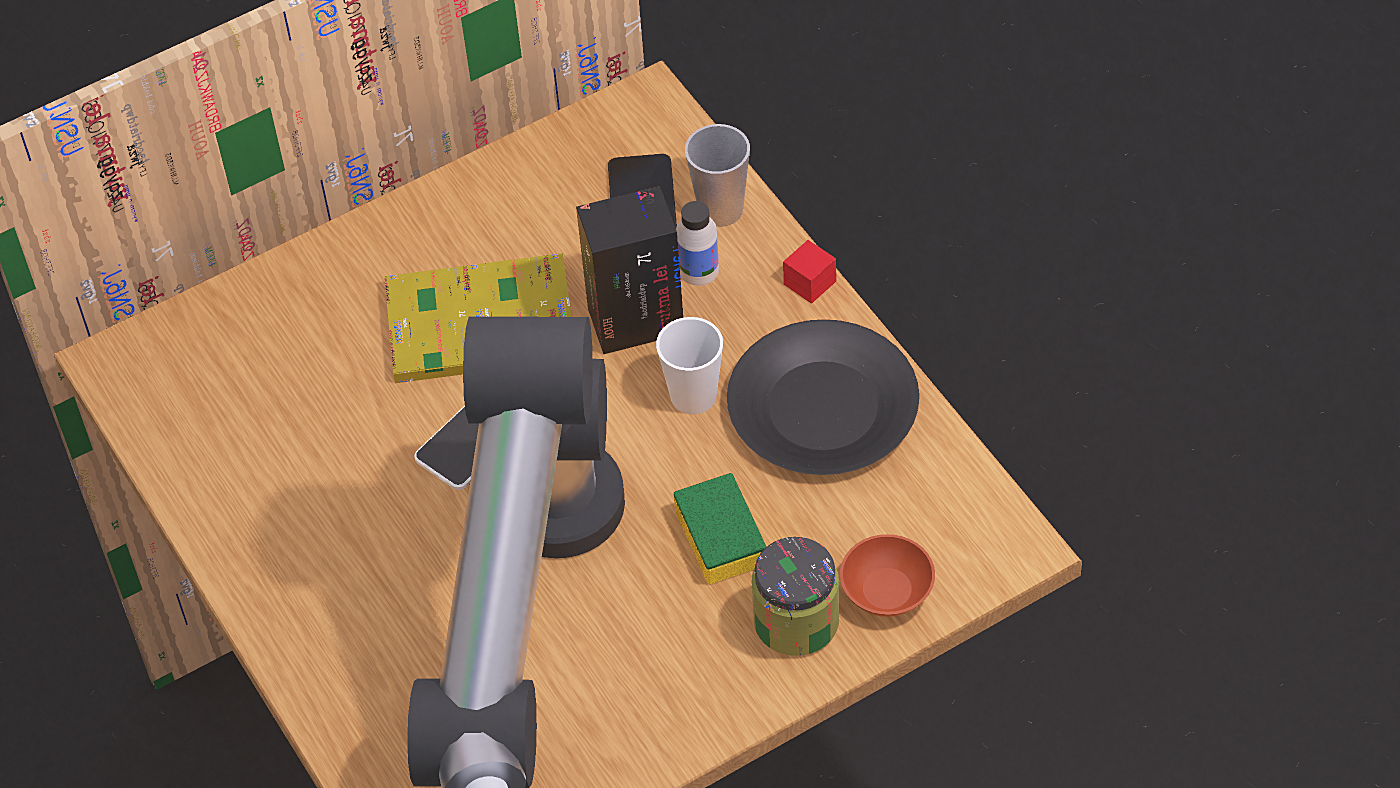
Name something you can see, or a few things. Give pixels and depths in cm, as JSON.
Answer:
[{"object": "sponge", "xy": [719, 527], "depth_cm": 306.0}, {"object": "box", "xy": [630, 268], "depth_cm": 313.5}]

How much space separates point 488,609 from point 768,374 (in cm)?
51.8

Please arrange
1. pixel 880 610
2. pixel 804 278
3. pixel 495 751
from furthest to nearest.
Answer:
pixel 804 278
pixel 880 610
pixel 495 751

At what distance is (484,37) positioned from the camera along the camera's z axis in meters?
3.394

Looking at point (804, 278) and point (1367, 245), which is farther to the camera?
point (1367, 245)

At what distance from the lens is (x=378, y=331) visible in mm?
3269

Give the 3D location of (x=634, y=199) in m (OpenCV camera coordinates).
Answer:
(-0.068, -0.201, 3.137)

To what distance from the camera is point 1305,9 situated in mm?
4563

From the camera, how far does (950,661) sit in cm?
391.7

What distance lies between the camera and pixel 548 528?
3067 millimetres

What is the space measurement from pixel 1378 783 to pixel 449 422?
1.344 metres

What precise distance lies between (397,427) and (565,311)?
22.2cm

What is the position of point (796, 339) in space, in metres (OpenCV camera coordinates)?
(0.103, -0.058, 3.221)

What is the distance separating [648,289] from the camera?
3171 mm

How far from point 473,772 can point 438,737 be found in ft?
0.164

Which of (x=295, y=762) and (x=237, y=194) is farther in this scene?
(x=295, y=762)

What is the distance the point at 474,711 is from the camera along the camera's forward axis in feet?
9.284

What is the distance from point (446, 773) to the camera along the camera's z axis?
2.813 meters
